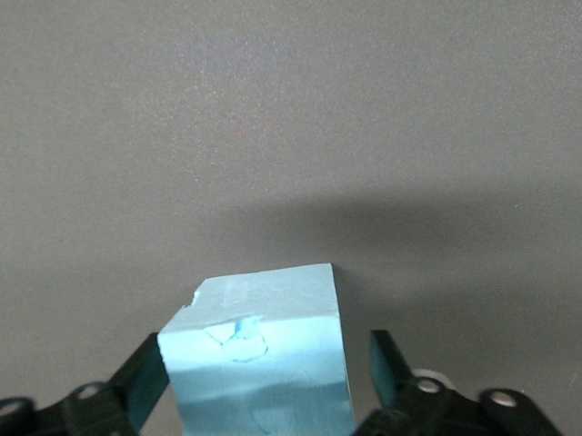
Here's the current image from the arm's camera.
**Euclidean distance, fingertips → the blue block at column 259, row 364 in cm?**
The gap from the gripper tips to the blue block at column 259, row 364 is around 5.0 cm.

